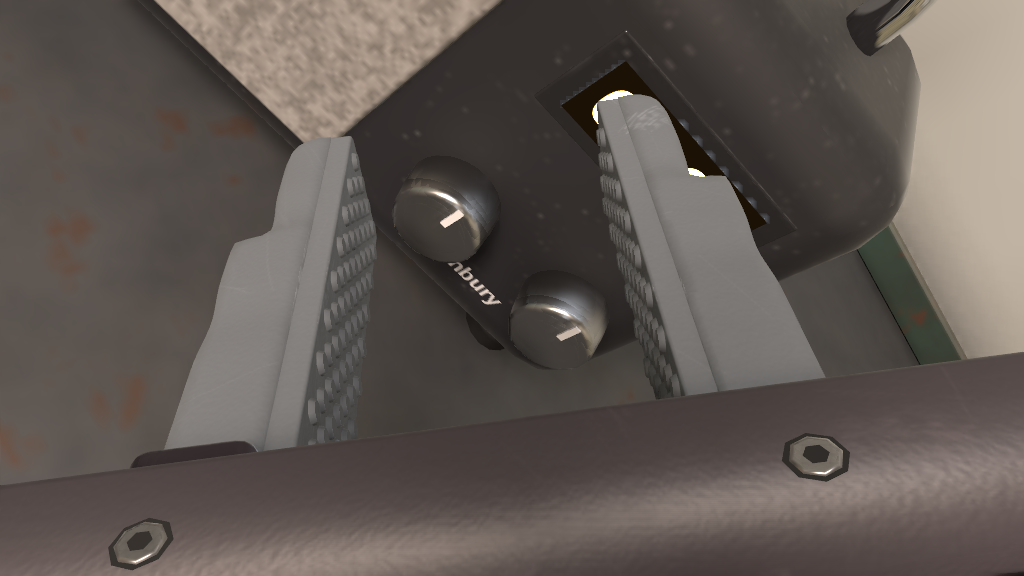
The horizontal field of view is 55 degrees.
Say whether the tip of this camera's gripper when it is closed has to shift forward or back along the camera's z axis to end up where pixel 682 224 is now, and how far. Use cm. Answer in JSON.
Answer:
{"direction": "back", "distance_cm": 4.1}

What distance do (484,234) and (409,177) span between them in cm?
2.6

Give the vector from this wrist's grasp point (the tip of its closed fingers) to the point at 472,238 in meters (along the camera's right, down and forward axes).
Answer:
(-0.006, 0.006, 0.099)

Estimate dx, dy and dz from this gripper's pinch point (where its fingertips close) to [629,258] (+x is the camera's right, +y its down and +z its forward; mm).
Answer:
(21, 16, -31)

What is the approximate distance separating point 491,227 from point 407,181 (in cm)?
2.6

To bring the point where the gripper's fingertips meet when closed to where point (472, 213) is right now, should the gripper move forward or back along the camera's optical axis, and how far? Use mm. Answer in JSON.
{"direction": "forward", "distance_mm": 95}

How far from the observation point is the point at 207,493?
7.6 centimetres

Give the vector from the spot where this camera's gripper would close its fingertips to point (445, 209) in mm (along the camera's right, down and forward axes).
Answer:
(-13, -1, 95)

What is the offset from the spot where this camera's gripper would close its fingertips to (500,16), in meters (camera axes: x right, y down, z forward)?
(0.002, -0.045, 0.068)

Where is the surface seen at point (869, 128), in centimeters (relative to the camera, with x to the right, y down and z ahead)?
(8.6, -3.8, 23.5)

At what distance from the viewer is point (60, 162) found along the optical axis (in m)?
0.26

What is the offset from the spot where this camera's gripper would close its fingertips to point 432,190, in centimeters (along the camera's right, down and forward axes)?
(-1.6, -0.6, 9.4)

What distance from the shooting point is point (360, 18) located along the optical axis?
9.57 inches

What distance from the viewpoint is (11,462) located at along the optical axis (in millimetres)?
227

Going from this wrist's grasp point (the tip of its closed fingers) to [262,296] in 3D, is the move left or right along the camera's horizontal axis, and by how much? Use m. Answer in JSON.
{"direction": "left", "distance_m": 0.026}

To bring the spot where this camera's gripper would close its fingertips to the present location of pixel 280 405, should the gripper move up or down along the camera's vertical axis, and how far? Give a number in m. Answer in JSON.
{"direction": "down", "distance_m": 0.032}

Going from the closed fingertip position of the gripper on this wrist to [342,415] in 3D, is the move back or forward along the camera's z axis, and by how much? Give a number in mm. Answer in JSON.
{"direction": "back", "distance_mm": 44}

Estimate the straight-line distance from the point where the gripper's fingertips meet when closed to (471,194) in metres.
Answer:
0.10

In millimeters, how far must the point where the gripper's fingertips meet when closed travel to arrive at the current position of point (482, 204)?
99

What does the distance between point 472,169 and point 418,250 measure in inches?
1.11
